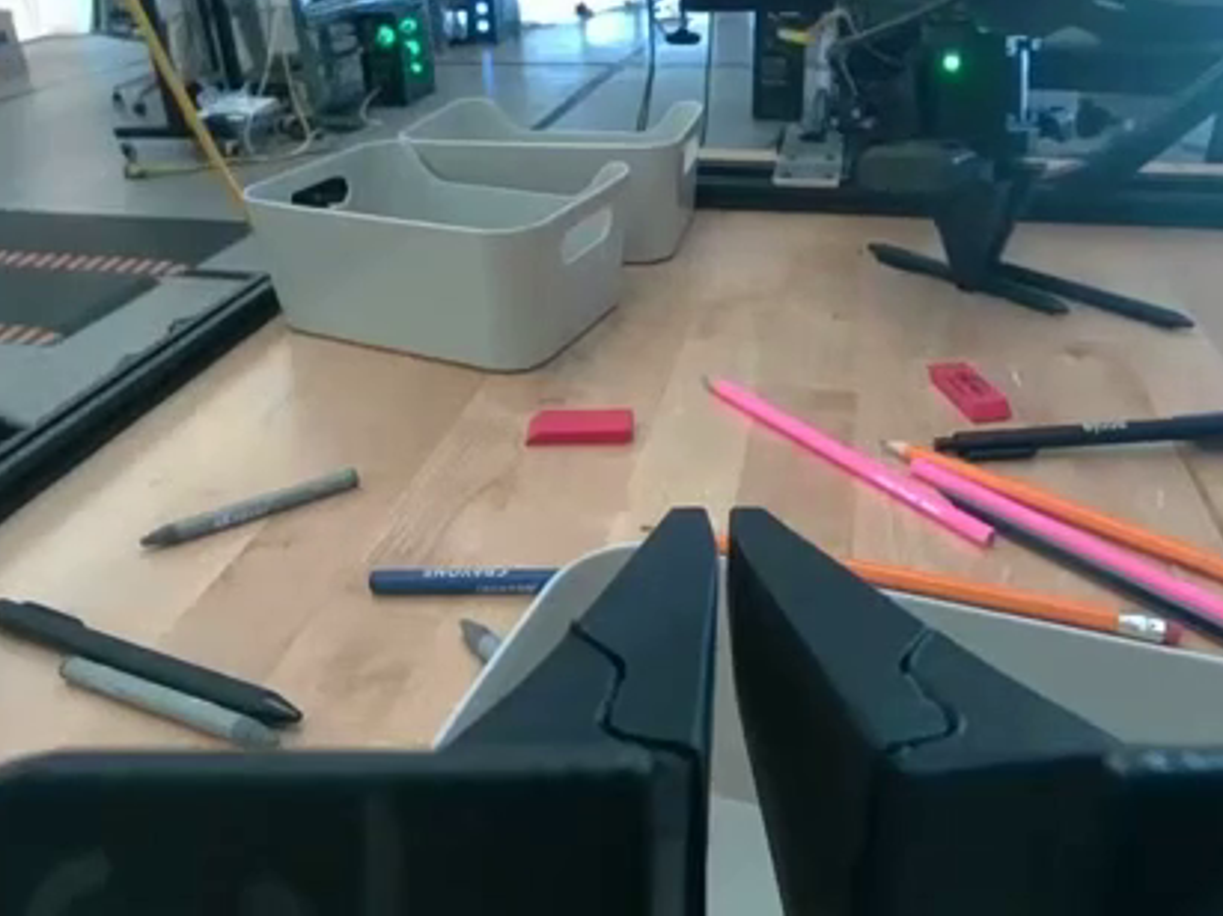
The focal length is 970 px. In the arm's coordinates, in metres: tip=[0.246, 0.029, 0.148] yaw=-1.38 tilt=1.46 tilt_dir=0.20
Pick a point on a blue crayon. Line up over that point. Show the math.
Blue crayon: at (397, 578)
Where the gripper would land: below the picture
Offset right in the picture ≈ -0.101 m
Offset up in the picture ≈ 0.197 m
Picture right, in the arm's axes = (cos(yaw), sin(yaw)) = (cos(-1.38), sin(-1.38)) = (0.190, -0.982)
Picture up, in the arm's axes = (-sin(yaw), cos(yaw)) = (0.982, 0.190)
Move = offset right · picture right + offset up · picture up = -0.101 · (0.190, -0.982) + 0.197 · (0.982, 0.190) = (0.174, 0.137) m
Goal = tip + move = (0.246, 0.029) + (0.174, 0.137) = (0.420, 0.166) m
Length of the move = √(0.174² + 0.137²) = 0.221 m
Lined up before moving (within 0.02 m)? 0.221 ≥ 0.02, so no
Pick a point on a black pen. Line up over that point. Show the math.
Black pen: at (25, 620)
Where the gripper would land: below the picture
Offset right in the picture ≈ -0.226 m
Offset up in the picture ≈ 0.173 m
Picture right, in the arm's axes = (cos(yaw), sin(yaw)) = (cos(-1.38), sin(-1.38)) = (0.190, -0.982)
Picture up, in the arm's axes = (-sin(yaw), cos(yaw)) = (0.982, 0.190)
Move = offset right · picture right + offset up · picture up = -0.226 · (0.190, -0.982) + 0.173 · (0.982, 0.190) = (0.127, 0.255) m
Goal = tip + move = (0.246, 0.029) + (0.127, 0.255) = (0.373, 0.284) m
Length of the move = √(0.127² + 0.255²) = 0.285 m
Lined up before moving (within 0.02 m)? 0.285 ≥ 0.02, so no
